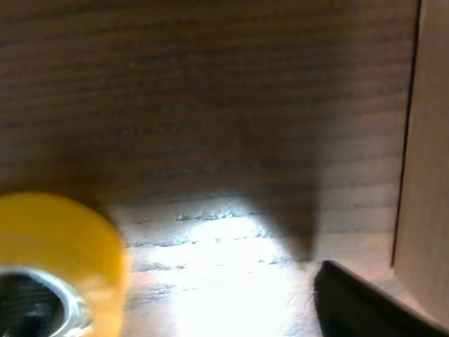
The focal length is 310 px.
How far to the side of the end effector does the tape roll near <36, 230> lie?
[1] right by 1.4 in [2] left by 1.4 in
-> 2
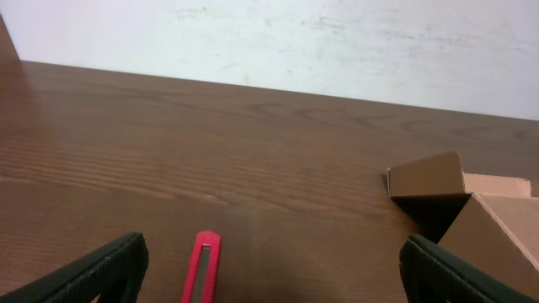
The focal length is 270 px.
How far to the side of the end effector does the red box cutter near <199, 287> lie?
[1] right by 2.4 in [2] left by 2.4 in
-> 2
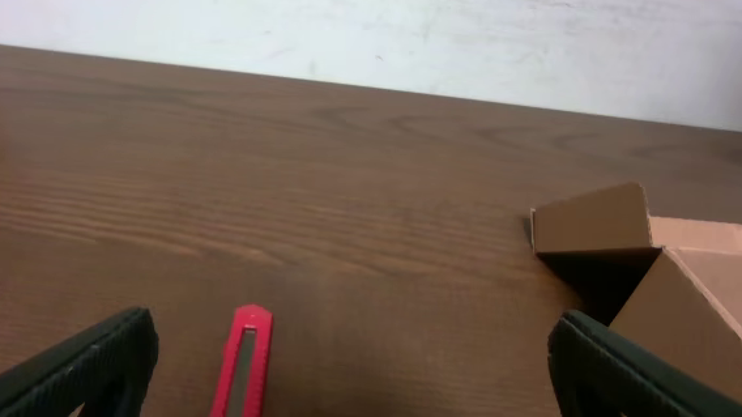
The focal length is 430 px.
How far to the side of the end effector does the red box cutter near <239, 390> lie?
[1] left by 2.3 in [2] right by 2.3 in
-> 1
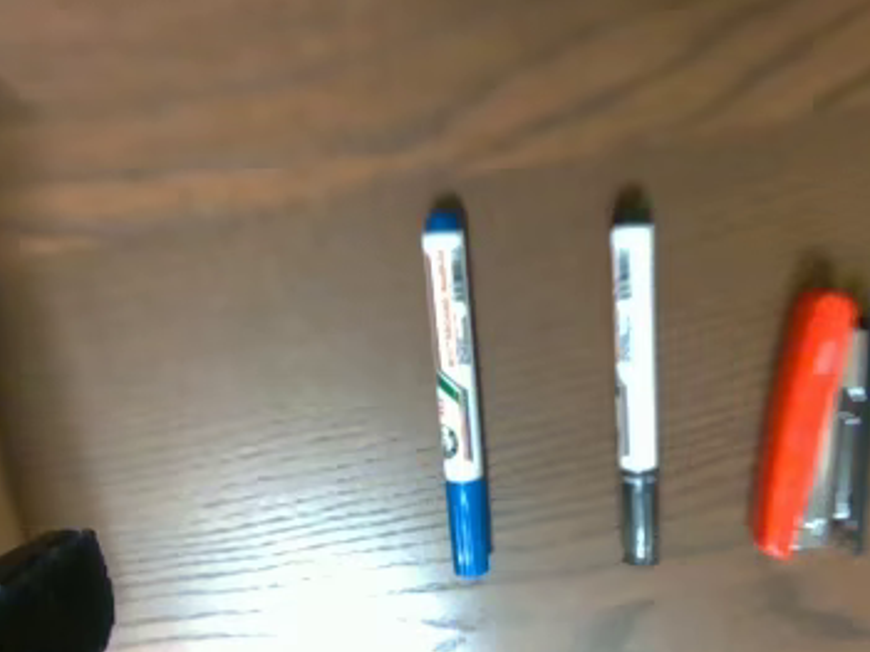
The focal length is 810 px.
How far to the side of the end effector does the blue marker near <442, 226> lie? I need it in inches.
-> Left by 0.7 in.
